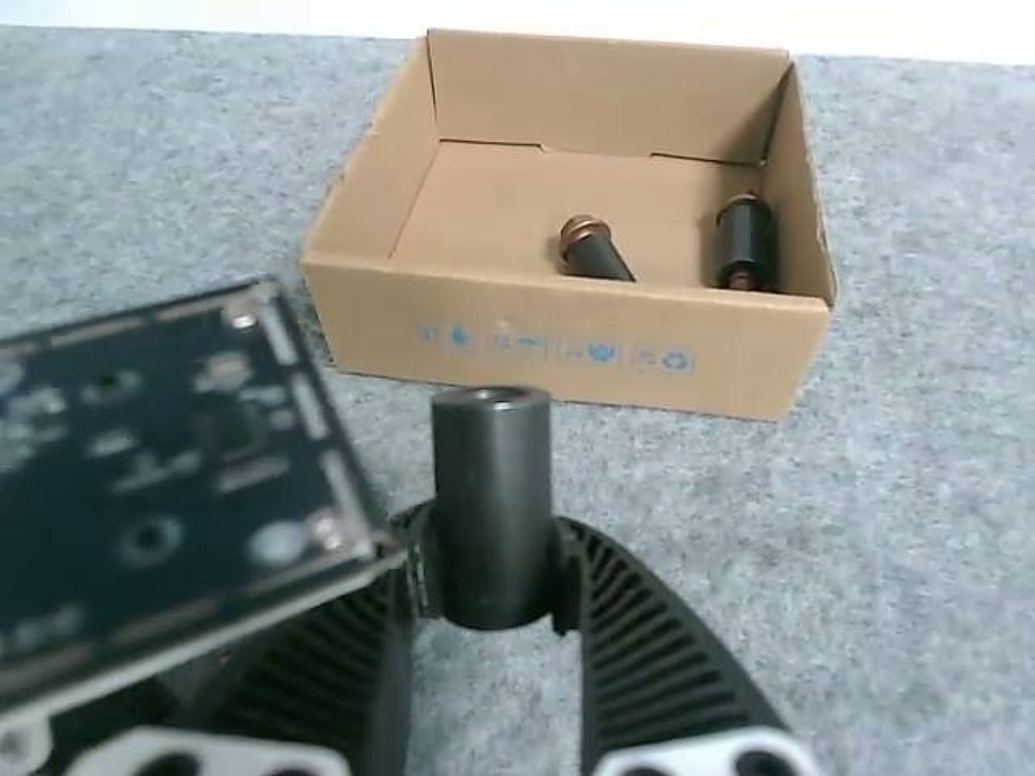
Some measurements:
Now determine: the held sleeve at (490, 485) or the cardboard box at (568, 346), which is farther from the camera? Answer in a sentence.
Of the held sleeve at (490, 485) and the cardboard box at (568, 346), the one with the larger depth is the cardboard box.

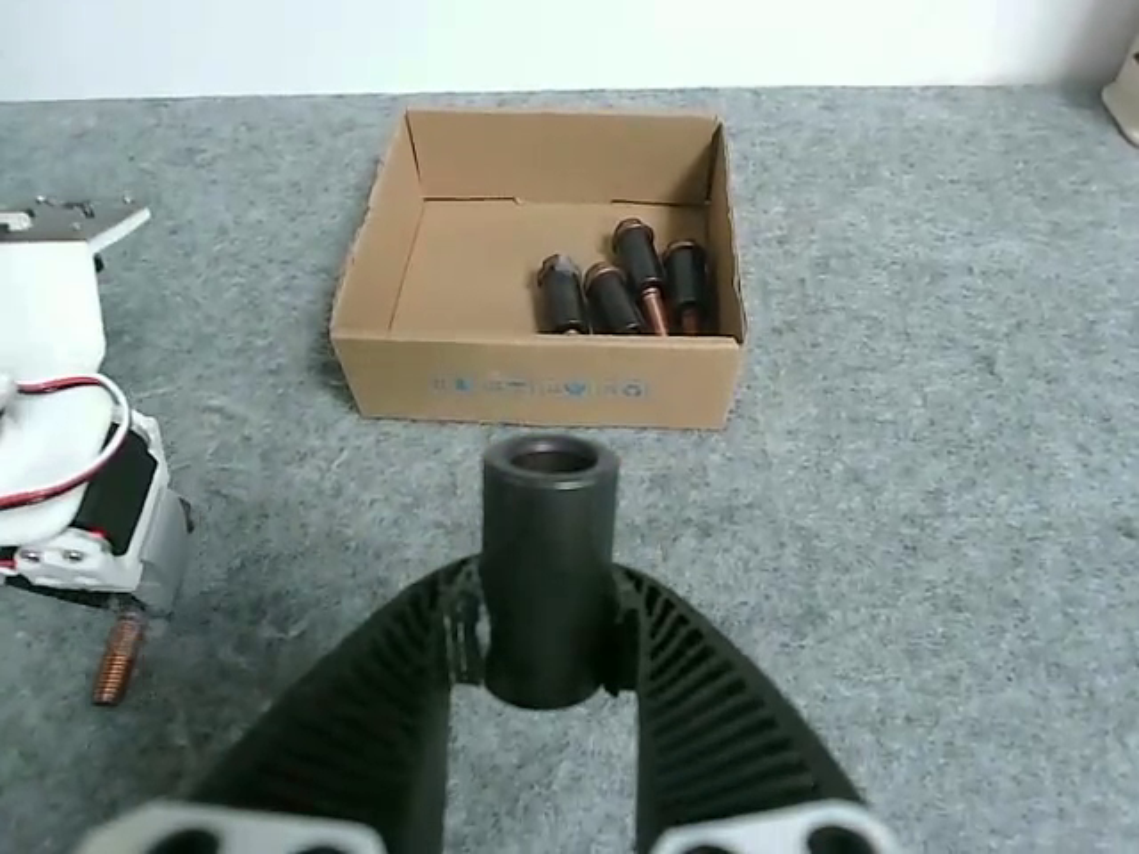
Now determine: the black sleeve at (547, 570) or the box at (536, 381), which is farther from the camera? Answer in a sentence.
Of the black sleeve at (547, 570) and the box at (536, 381), the one with the larger depth is the box.

